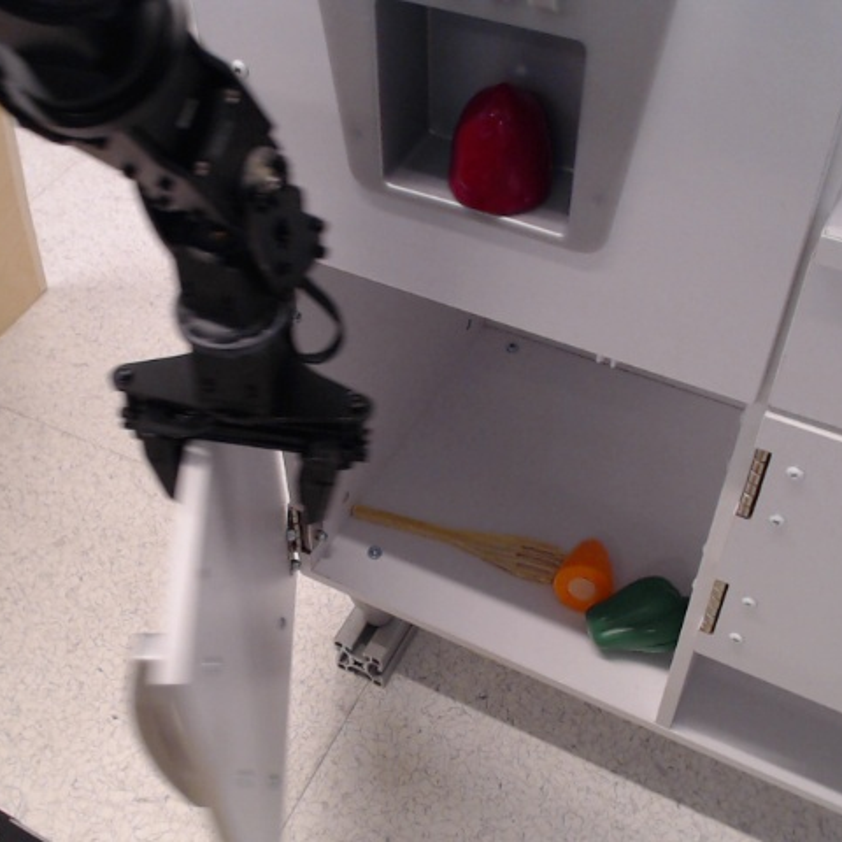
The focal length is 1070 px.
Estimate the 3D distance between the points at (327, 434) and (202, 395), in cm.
5.1
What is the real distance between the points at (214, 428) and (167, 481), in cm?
3.7
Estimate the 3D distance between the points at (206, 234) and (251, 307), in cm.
2.9
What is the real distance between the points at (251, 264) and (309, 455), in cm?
9.5
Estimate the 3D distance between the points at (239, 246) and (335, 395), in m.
0.085
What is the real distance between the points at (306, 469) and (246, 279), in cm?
9.9
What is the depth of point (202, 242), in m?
0.354
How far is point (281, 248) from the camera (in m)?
0.351
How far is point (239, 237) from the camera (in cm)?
35.7
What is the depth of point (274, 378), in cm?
40.8
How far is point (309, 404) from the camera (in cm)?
41.4
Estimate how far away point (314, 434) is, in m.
0.422
